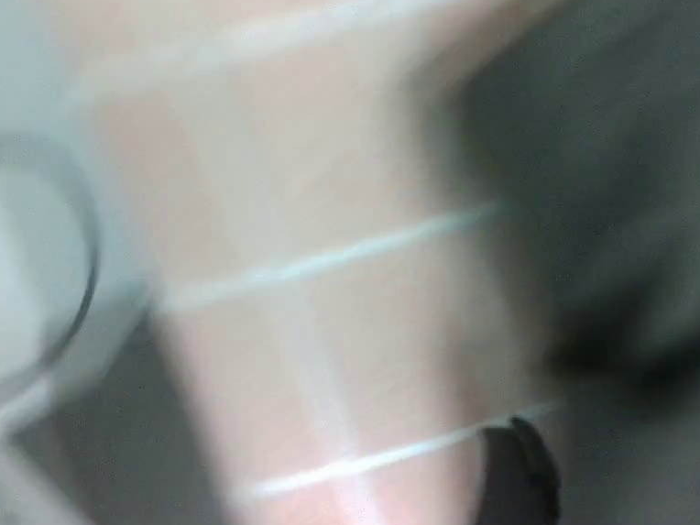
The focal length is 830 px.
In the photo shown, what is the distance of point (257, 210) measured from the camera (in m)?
0.174

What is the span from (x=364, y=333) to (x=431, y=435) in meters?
0.029

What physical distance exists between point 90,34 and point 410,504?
4.82 inches

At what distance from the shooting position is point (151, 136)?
168 millimetres

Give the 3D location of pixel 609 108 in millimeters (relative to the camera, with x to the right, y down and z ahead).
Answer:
(56, -33, 178)

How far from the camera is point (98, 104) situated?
166 millimetres

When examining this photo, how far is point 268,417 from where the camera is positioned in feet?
0.602

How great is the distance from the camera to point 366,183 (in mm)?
175

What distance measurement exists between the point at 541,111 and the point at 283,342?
7.4cm

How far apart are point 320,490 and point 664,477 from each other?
0.083 m

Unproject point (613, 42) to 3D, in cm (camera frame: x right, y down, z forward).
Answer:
(5.6, -4.6, 17.5)

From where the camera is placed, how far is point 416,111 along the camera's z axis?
6.83 inches

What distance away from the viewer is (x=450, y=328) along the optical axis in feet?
0.601

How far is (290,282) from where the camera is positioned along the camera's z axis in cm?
17.7

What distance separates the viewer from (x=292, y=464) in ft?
0.613

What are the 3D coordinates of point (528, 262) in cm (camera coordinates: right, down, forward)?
(3.9, 0.0, 18.2)

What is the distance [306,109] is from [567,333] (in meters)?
0.077

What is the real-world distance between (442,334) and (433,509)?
43 millimetres
